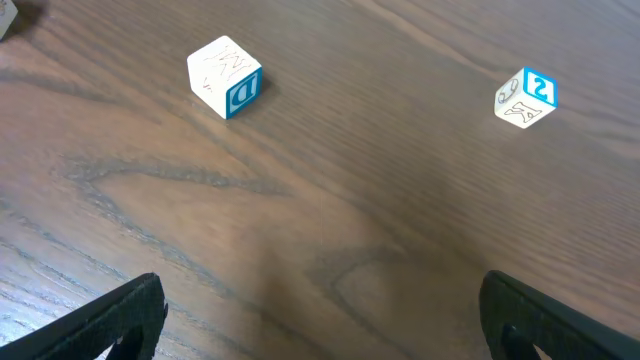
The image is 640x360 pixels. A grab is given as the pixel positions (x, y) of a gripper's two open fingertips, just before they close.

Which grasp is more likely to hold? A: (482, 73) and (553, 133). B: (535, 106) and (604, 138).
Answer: A

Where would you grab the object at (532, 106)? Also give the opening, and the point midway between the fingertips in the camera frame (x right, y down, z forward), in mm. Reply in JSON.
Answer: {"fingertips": [[480, 83], [552, 122]], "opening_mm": 68, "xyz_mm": [164, -62, 264]}

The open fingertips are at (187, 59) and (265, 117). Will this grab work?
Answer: Yes

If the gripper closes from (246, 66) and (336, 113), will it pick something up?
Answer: No

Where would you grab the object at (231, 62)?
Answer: [[170, 84], [276, 90]]

